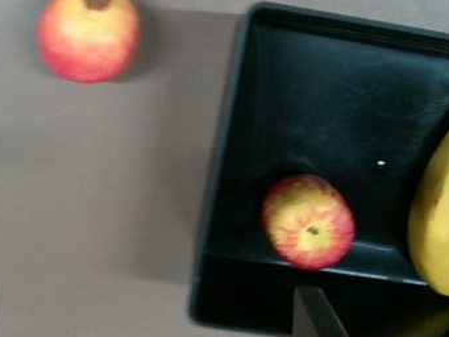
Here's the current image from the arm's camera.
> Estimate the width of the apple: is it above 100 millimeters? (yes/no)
No.
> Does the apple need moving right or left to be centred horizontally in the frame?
Left.
